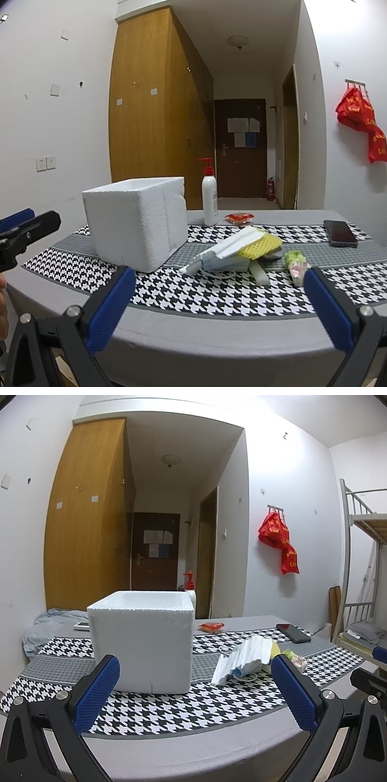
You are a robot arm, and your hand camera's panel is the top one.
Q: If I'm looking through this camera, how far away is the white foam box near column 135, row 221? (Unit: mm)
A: 344 mm
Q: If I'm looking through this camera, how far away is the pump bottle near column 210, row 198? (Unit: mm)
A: 582 mm
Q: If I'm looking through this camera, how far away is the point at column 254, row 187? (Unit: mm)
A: 4029 mm
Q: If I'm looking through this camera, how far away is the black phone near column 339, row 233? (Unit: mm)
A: 416 mm
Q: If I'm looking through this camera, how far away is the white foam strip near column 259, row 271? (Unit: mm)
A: 323 mm
